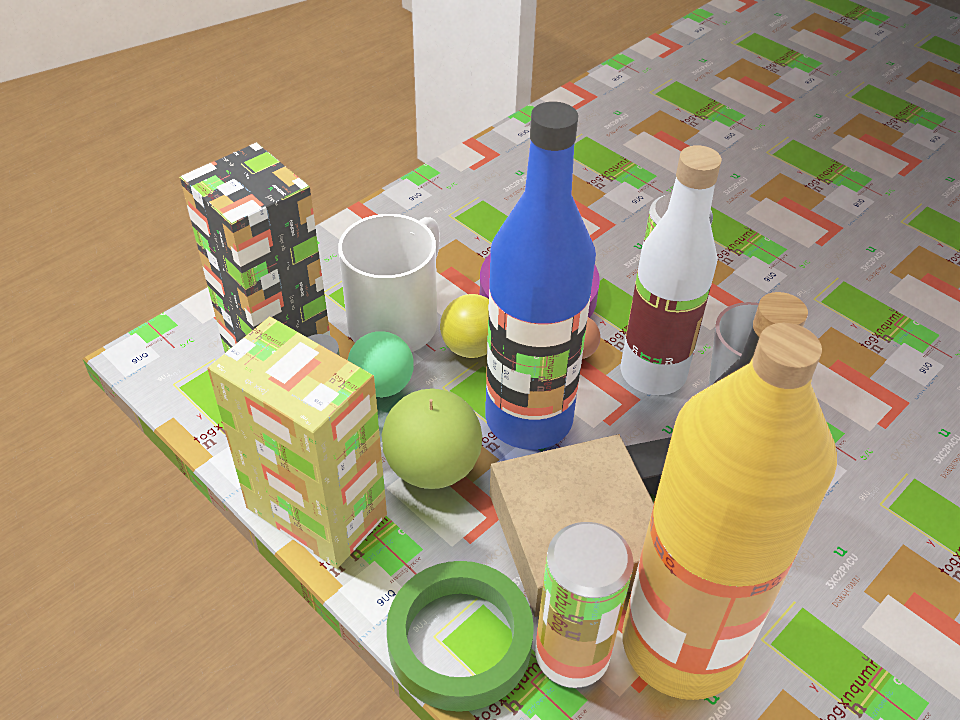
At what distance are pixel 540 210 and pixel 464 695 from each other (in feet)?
1.08

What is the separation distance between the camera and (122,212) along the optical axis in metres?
2.44

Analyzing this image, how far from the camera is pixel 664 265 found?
767 mm

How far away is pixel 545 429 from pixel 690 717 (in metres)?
0.25

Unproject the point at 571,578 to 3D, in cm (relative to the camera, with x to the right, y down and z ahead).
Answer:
(5.5, 13.1, 59.5)

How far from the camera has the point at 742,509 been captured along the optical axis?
51.5 cm

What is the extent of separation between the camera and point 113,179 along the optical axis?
2.52 m

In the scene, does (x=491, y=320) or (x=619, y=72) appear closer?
(x=491, y=320)

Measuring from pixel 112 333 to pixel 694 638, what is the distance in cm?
181.7

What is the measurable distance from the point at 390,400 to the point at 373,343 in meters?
0.06

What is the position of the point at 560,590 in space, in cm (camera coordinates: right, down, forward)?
(4.9, 14.0, 60.1)

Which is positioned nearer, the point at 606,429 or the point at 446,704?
the point at 446,704

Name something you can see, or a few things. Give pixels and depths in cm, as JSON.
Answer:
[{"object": "bottle", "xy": [729, 517], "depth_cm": 52.4}]

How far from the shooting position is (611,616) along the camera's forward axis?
618 millimetres

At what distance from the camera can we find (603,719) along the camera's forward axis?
0.67m

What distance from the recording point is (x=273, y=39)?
3.00 metres

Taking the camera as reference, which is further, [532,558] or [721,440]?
[532,558]

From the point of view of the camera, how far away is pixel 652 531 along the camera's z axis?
60.3cm
